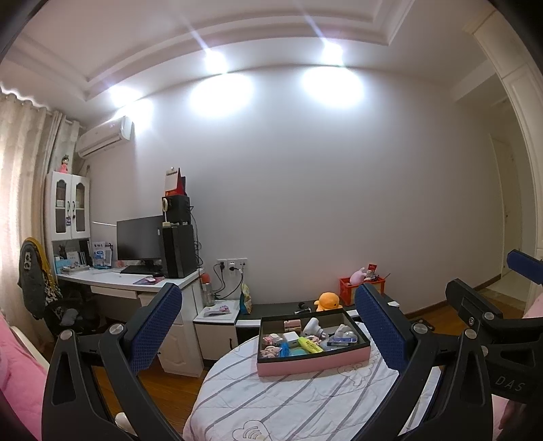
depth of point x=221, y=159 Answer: 1.648 m.
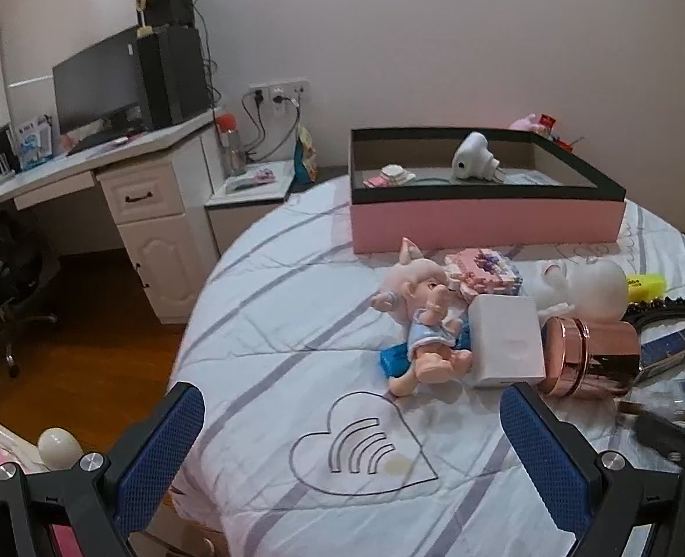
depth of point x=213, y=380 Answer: 0.201 m.
